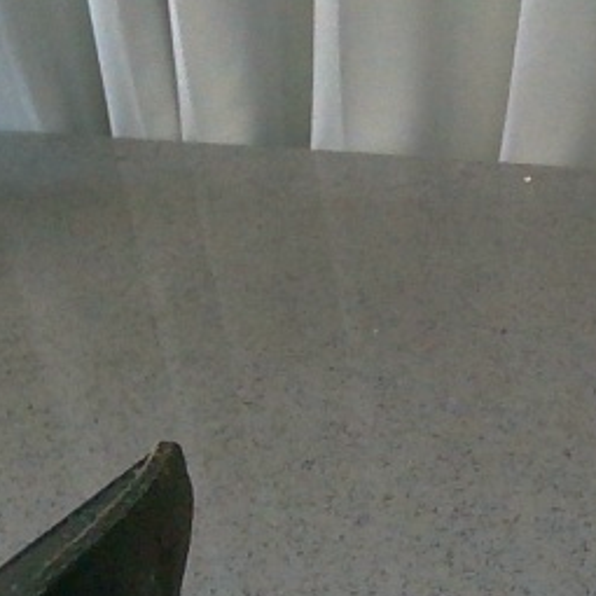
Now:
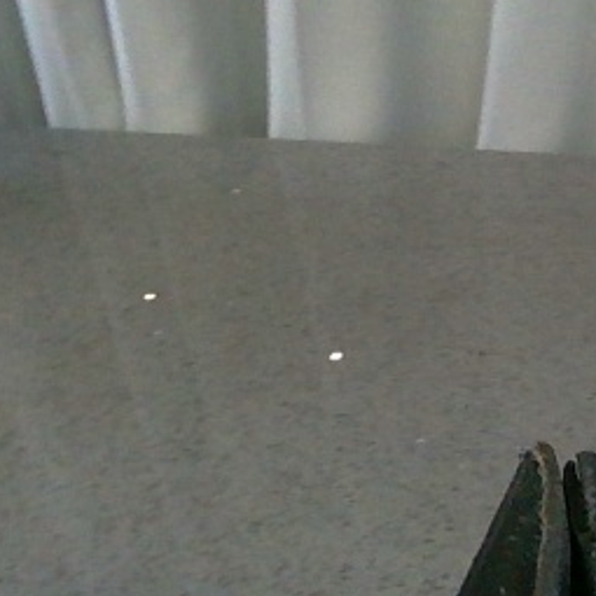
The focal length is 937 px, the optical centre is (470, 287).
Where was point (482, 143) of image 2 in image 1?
[504, 157]
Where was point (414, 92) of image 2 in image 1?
[444, 109]
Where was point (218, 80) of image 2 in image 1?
[266, 97]
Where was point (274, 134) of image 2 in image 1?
[315, 146]
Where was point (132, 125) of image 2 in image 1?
[187, 136]
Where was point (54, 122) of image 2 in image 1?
[117, 133]
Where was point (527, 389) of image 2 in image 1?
[543, 361]
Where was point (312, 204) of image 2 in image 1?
[350, 206]
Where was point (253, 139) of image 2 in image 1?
[297, 149]
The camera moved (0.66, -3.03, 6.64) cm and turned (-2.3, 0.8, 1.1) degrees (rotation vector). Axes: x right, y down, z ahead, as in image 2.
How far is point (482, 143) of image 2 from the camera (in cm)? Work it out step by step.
Same point in image 1: (504, 157)
Lens distortion: small
Without the rotation = (504, 157) rotated by (2.3, -0.8, -1.1) degrees = (488, 118)
Shift in y = 118 − 143 = -25 px
Pixels from centre = 118 − 287 = -169 px
Depth = (focal length × move down − pixels from centre × move ahead) ÷ shift = (937 × (-3.03) − (-169) × 6.64) ÷ (-25) = (-2839.11 − (-1122.16)) ÷ (-25) = -1716.95 ÷ (-25) = 68.7 cm
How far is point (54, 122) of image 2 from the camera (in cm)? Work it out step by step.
Same point in image 1: (117, 133)
Lens distortion: small
Without the rotation = (117, 133) rotated by (2.3, -0.8, -1.1) degrees = (96, 100)
Shift in x = 96 − 54 = 42 px
Pixels from centre = 96 − 470 = -374 px
Depth = (focal length × move right − pixels from centre × move ahead) ÷ shift = (937 × 0.66 − (-374) × 6.64) ÷ 42 = (618.42 − (-2483.36)) ÷ 42 = 3101.78 ÷ 42 = 73.9 cm
